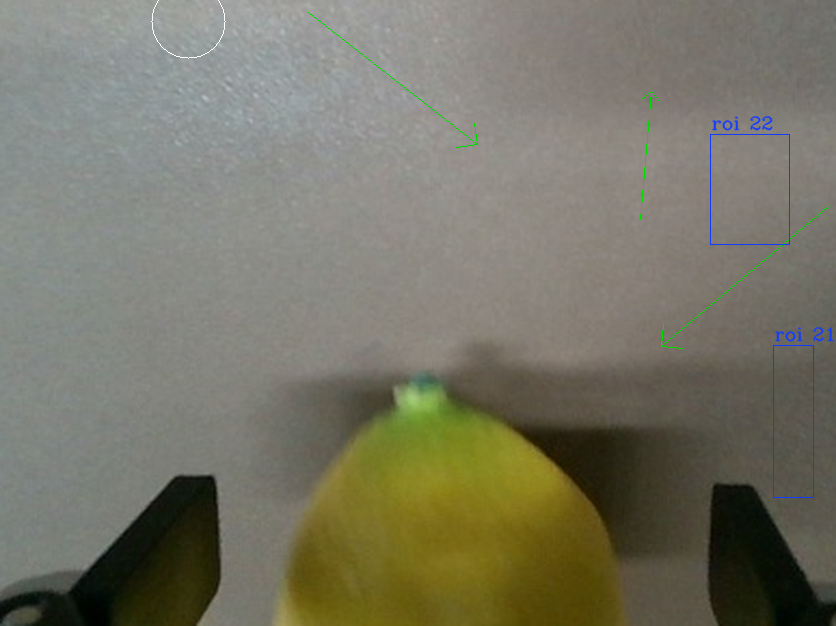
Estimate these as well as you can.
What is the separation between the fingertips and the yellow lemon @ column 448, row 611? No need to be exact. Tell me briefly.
Looks like 0.04 metres.
